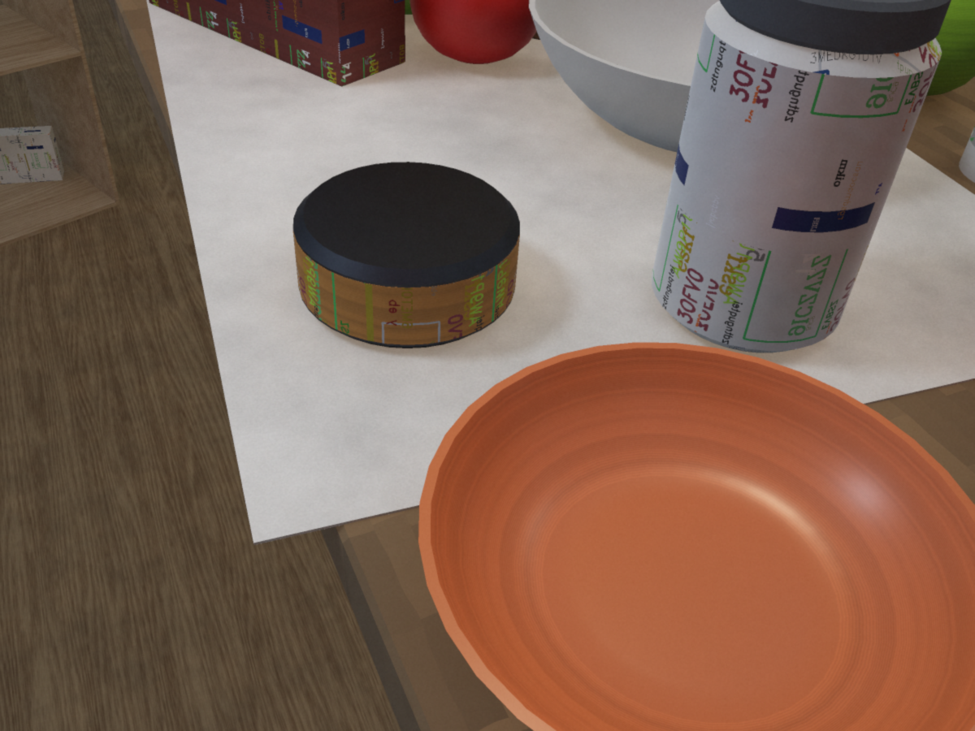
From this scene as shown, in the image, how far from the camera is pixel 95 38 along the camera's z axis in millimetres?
2307

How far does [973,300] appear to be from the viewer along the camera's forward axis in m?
0.377

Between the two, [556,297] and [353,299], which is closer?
[353,299]

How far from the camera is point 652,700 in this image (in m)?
0.226

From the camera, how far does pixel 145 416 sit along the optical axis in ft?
4.206

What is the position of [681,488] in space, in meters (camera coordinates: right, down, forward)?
(0.060, 0.038, 0.282)

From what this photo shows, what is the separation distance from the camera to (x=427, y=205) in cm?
34.3

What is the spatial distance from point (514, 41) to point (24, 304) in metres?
1.220

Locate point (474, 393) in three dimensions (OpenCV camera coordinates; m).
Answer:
(-0.004, 0.010, 0.316)

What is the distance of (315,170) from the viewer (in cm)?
43.0

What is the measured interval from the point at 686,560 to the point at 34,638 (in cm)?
96.5

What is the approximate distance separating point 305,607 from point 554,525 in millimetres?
855

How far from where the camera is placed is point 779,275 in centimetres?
31.2

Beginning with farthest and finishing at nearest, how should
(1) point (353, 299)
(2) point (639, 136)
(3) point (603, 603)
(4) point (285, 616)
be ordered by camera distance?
1. (4) point (285, 616)
2. (2) point (639, 136)
3. (1) point (353, 299)
4. (3) point (603, 603)

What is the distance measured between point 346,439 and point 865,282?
0.231 metres

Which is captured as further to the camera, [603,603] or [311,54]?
[311,54]

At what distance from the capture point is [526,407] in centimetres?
27.8
